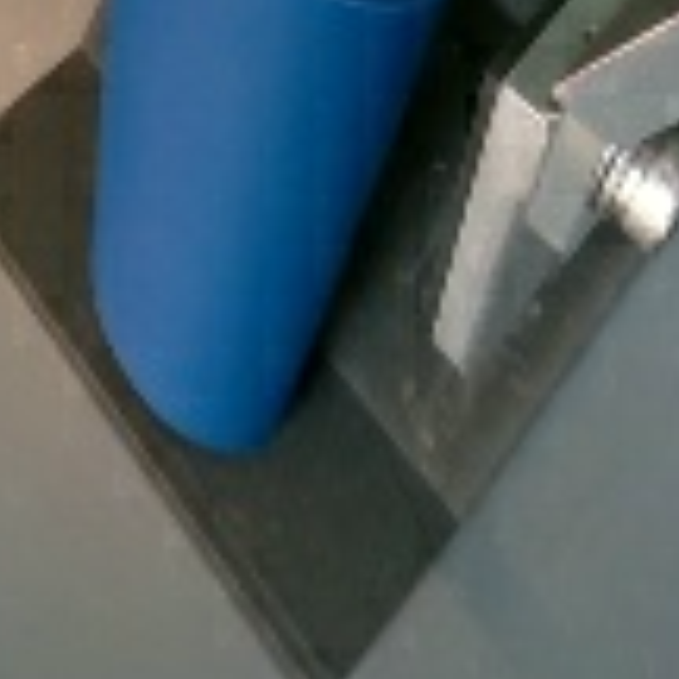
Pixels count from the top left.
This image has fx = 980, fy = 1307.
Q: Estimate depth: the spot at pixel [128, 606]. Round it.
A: I'd estimate 25 cm.
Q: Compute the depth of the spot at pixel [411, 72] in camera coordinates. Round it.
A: I'd estimate 13 cm.
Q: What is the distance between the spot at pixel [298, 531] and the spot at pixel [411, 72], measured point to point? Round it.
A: My estimate is 9 cm.
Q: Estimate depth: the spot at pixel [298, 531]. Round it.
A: Depth: 20 cm.
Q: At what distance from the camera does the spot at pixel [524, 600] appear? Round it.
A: That's 21 cm.
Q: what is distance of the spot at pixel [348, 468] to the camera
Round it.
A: It's 20 cm away.
